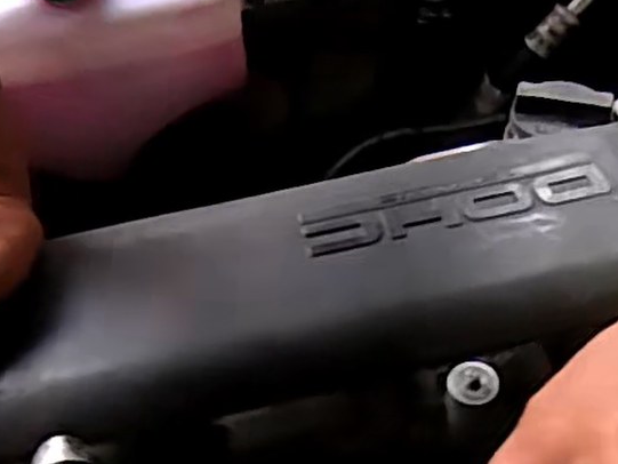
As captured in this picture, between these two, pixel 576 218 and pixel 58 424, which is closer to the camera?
pixel 58 424

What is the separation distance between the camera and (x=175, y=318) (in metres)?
0.360

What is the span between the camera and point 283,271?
1.214 ft

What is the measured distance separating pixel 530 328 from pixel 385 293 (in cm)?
6.3

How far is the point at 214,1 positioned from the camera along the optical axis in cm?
50.5

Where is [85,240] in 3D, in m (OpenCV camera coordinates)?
(-0.106, 0.004, 0.384)

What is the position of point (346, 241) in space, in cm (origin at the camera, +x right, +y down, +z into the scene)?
(1.7, 0.4, 37.7)

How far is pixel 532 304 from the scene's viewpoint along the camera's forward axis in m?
0.355

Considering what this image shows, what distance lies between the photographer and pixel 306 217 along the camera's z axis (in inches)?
15.25

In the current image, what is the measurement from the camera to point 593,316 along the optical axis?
1.131 feet

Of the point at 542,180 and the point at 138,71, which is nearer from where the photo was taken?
the point at 542,180

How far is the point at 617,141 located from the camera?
16.18 inches

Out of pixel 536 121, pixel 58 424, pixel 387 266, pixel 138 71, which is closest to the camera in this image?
pixel 58 424

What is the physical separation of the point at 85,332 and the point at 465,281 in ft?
0.553

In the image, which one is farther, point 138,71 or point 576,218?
point 138,71

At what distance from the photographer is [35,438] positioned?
0.333m

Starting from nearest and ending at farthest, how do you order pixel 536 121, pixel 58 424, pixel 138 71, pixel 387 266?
pixel 58 424, pixel 387 266, pixel 536 121, pixel 138 71

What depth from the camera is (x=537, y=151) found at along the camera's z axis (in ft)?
1.359

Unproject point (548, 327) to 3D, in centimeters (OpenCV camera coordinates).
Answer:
(10.1, 4.0, 34.9)

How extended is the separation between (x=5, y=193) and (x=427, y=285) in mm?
198

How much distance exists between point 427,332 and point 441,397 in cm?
2.8

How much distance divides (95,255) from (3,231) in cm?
4.2

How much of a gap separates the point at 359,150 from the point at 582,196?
0.248 metres
